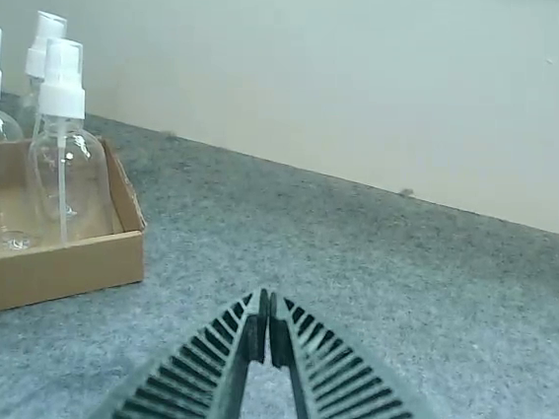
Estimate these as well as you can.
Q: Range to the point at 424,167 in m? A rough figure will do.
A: 0.44 meters
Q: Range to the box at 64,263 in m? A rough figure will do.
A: 0.27 meters
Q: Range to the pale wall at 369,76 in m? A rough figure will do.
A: 0.42 meters
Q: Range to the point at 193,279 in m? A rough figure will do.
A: 0.31 meters
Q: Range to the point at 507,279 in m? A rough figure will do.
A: 0.36 meters
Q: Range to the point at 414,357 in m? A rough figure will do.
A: 0.28 meters
